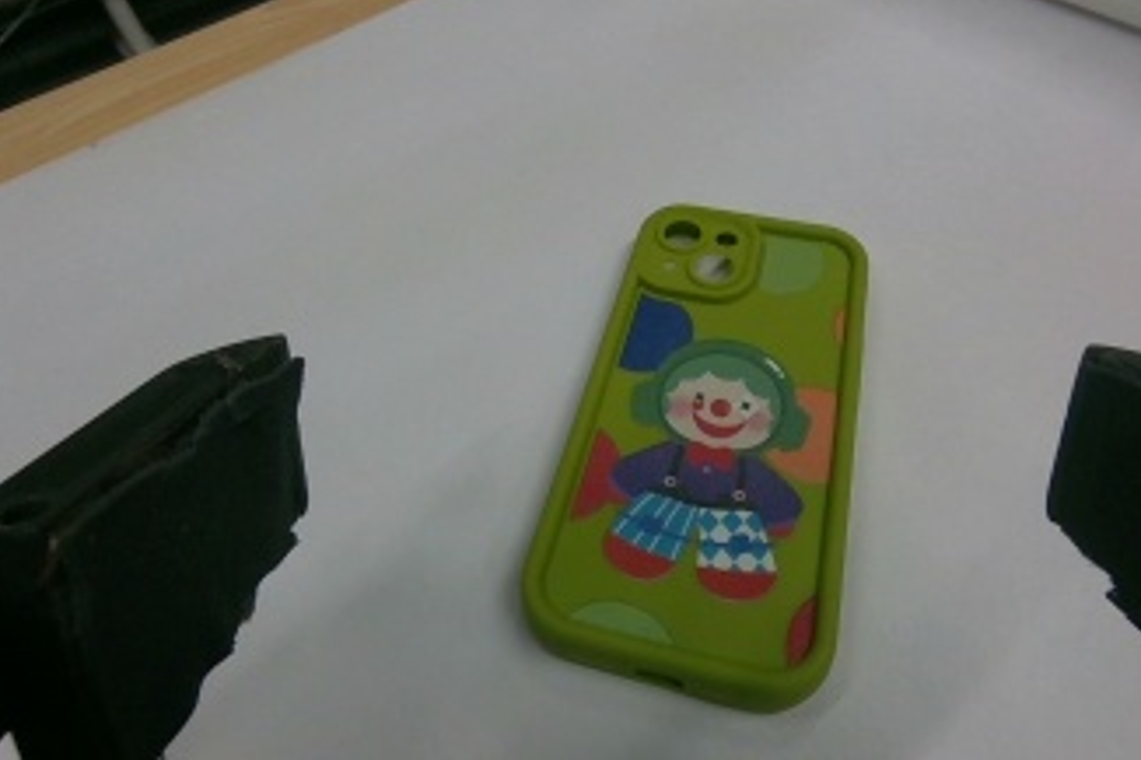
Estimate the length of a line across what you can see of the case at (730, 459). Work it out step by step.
Actual span ≈ 7.4 cm
Edge pixels: (570, 432), (849, 479)
Span in pixels = √((849 − 570)² + (479 − 432)²) = 283 px
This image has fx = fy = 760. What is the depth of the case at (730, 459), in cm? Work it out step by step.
Depth = focal length × actual span ÷ span in pixels = 760 × 7.4 ÷ 283 = 19.9 cm
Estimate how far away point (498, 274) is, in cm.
26.2
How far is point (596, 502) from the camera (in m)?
0.196
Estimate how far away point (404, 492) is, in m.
0.213
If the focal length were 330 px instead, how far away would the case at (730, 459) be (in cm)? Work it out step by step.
Depth = focal length × actual span ÷ span in pixels = 330 × 7.4 ÷ 283 = 8.6 cm
